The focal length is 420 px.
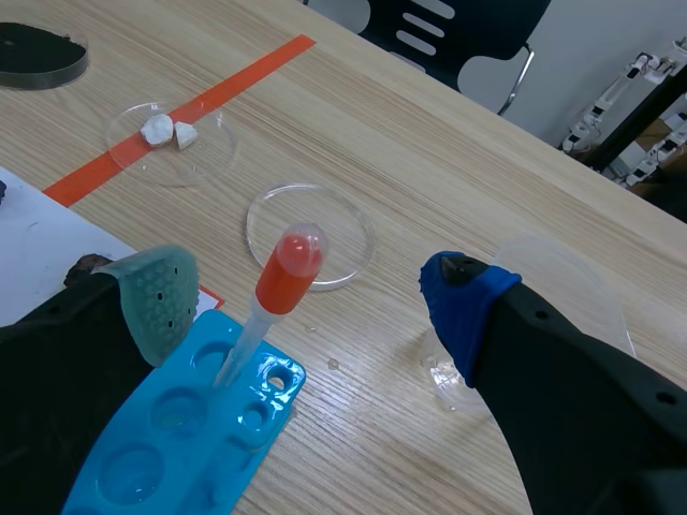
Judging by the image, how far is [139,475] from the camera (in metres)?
0.13

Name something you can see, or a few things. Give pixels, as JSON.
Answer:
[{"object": "beaker", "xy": [569, 279]}]

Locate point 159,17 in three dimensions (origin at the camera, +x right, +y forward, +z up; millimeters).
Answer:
(-183, 398, 228)

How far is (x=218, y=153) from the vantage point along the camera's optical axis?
0.32 meters

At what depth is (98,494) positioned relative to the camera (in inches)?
4.99

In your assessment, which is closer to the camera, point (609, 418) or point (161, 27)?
point (609, 418)

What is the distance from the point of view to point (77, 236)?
247 mm

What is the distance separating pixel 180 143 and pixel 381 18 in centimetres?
86.9

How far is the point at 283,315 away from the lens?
113 mm

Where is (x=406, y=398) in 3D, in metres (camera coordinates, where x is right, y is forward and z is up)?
(0.034, 0.253, -0.086)

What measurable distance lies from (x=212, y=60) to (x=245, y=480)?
35.1 centimetres

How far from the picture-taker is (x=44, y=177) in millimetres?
264

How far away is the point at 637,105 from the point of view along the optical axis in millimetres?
1421

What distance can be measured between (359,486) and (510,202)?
0.940 ft

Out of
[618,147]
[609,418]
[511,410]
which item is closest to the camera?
[609,418]

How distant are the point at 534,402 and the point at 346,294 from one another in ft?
0.66

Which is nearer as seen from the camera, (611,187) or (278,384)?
(278,384)

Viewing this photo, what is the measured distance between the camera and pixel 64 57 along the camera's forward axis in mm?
326
